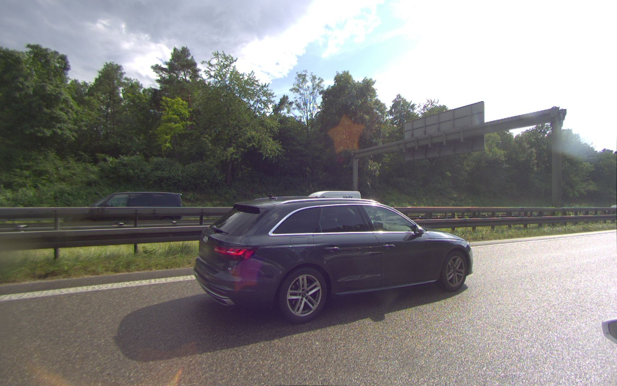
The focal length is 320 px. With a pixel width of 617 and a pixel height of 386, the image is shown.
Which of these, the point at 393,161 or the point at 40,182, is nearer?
the point at 40,182

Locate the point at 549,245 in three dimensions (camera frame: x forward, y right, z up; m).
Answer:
(9.88, 7.47, -1.51)

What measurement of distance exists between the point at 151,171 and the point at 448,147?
2687cm

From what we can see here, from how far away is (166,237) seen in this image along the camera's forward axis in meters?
3.18

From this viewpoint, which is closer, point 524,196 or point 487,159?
point 487,159

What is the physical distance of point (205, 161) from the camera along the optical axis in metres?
33.3

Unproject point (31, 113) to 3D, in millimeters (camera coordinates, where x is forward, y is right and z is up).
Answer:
(26394, -23312, 6565)

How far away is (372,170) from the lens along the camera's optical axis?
47.2 metres

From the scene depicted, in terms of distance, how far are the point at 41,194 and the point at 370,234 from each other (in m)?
29.3

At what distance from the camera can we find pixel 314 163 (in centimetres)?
4357

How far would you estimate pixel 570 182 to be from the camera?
73.0 metres

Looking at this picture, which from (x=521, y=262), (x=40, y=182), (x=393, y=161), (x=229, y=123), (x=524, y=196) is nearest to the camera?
(x=521, y=262)

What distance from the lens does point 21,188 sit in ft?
79.7

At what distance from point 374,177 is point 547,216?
103 feet

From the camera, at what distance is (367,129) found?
133 feet

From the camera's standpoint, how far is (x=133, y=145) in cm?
3585

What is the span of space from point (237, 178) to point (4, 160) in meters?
19.7

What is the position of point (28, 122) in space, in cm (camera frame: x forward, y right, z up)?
(2615, -2336, 578)

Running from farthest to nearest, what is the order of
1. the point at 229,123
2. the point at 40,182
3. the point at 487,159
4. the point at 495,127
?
the point at 487,159
the point at 229,123
the point at 40,182
the point at 495,127

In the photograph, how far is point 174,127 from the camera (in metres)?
33.0

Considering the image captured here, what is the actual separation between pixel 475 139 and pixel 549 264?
18846mm

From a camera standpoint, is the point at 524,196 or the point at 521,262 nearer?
the point at 521,262

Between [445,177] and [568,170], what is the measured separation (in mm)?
34686
